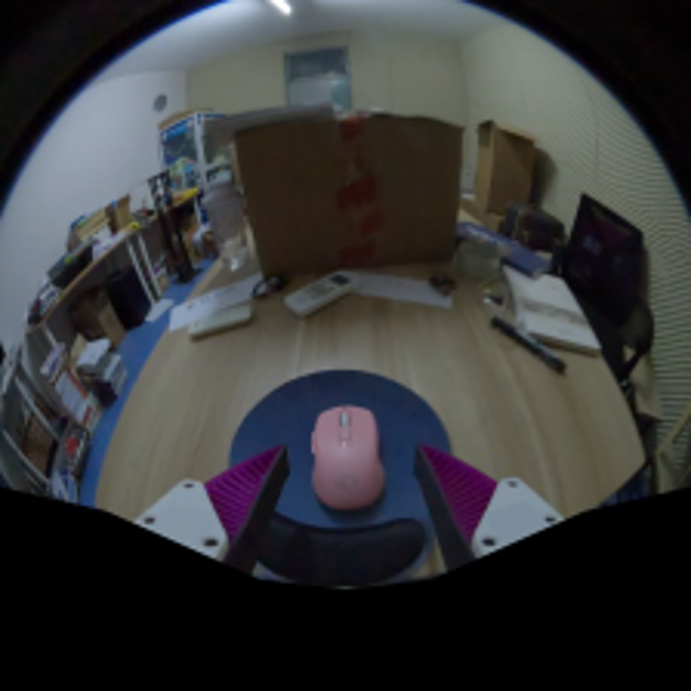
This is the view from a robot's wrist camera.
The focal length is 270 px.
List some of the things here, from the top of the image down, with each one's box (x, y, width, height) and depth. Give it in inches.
cardboard box: [234, 114, 229, 161]; 16.7 in
cardboard box: [475, 120, 59, 96]; 55.0 in
cardboard box: [460, 194, 43, 37]; 80.6 in
open notebook: [503, 265, 99, 90]; 15.3 in
white remote control: [284, 271, 71, 47]; 18.1 in
white paper sheet: [349, 271, 104, 37]; 19.1 in
white paper sheet: [170, 275, 92, 55]; 19.6 in
white remote control: [188, 302, 65, 37]; 16.8 in
black pen: [490, 318, 75, 55]; 14.4 in
dark blue mouse pad: [231, 370, 219, 167]; 11.4 in
pink computer mouse: [312, 404, 74, 105]; 7.9 in

